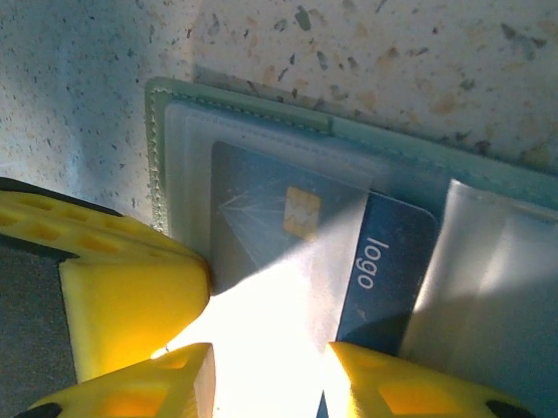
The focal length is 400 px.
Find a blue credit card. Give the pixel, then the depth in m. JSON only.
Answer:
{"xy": [394, 262], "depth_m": 0.078}

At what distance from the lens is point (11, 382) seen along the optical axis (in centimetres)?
8.0

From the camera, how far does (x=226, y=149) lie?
99 millimetres

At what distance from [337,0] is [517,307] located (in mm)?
64

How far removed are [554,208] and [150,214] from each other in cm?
12.1

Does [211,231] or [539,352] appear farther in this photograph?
[211,231]

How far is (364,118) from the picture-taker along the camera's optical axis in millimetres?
79

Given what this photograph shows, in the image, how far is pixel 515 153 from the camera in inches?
2.53

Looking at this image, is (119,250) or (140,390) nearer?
(140,390)

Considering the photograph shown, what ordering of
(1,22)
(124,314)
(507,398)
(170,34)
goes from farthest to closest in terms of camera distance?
1. (1,22)
2. (170,34)
3. (124,314)
4. (507,398)

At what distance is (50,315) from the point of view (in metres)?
0.08

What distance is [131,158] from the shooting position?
0.14 m

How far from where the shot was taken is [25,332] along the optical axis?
0.259ft

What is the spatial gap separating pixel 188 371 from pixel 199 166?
55 mm

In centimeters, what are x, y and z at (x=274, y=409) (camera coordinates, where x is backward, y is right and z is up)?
(-11.9, -0.1, -6.1)

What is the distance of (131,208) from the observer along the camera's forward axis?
0.494ft

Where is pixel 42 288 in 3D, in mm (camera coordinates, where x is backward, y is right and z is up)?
(-78, -48, -16)
